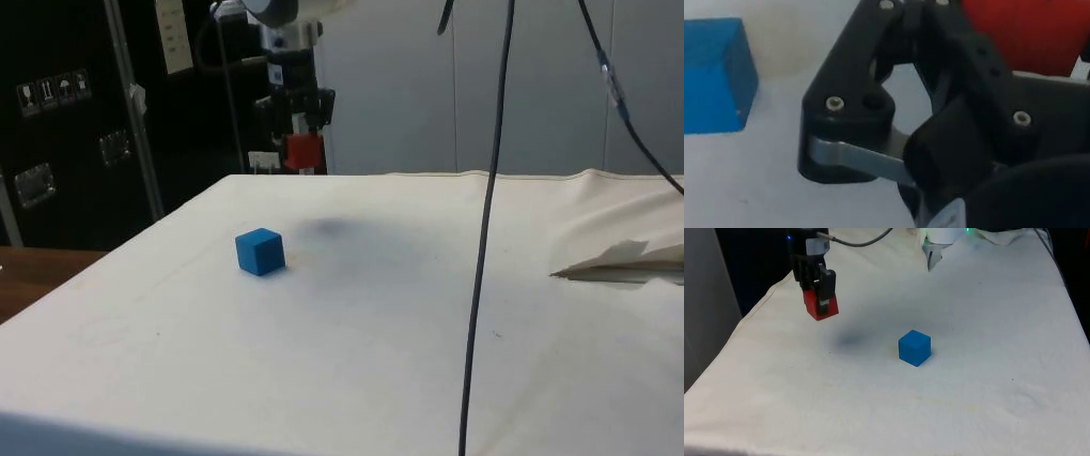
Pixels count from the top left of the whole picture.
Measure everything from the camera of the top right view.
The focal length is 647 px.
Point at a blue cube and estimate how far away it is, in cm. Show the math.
Location: (699, 75)
Edges: (693, 20), (699, 133)
Size in pixels = √((699 − 693)² + (133 − 20)²) = 113 px
Real size ≈ 6.8 cm
Distance from the camera = focal length × real size / size in pixels = 647 × 6.8 / 113 = 38.9 cm
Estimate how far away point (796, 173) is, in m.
0.478
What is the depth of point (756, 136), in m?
0.454
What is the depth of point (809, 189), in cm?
48.8
